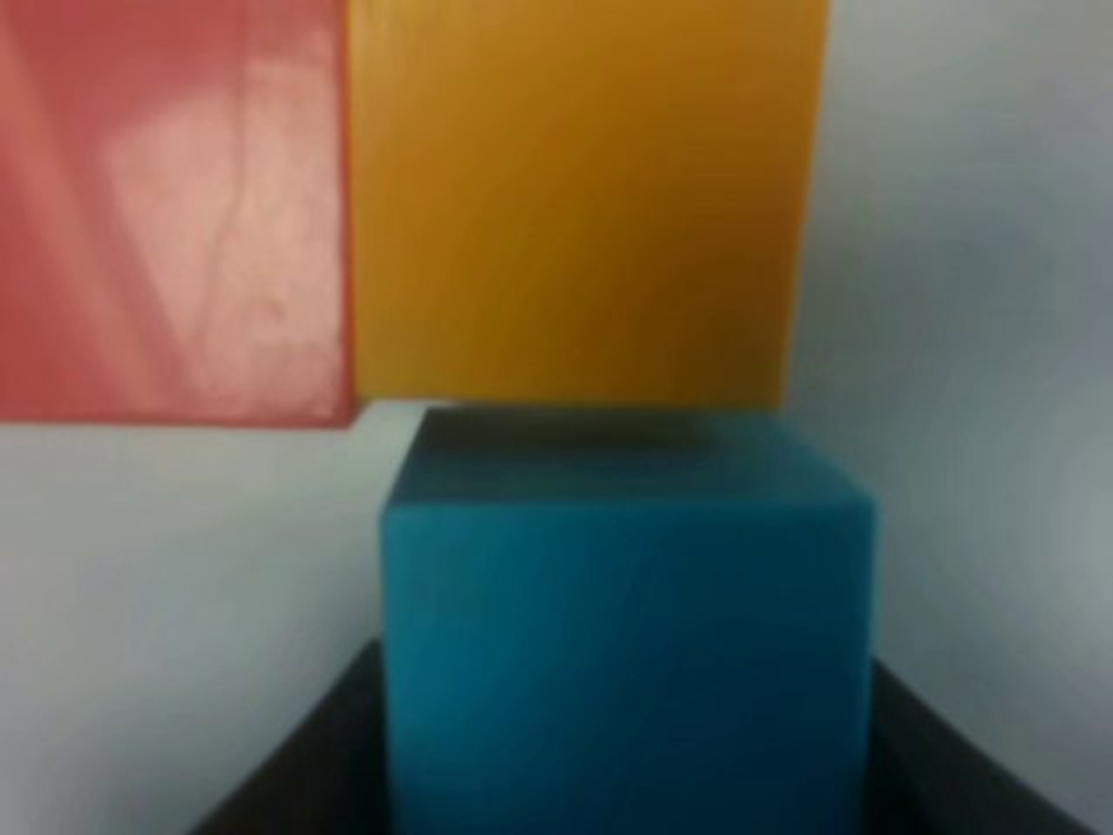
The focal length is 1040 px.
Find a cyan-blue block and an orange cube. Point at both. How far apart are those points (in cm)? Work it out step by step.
Cyan-blue block: pixel (628, 595), depth ≈ 8.8 cm
Orange cube: pixel (581, 169), depth ≈ 9.1 cm
Difference across the image ≈ 3.7 cm
Depth difference = 9.1 − 8.8 = 0.3 cm
Total distance = √(difference across the image² + depth difference²) = √(3.7² + 0.3²) = 3.7 cm
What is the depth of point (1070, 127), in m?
0.13
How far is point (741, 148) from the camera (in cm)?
9.2
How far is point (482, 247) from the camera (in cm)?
9.2
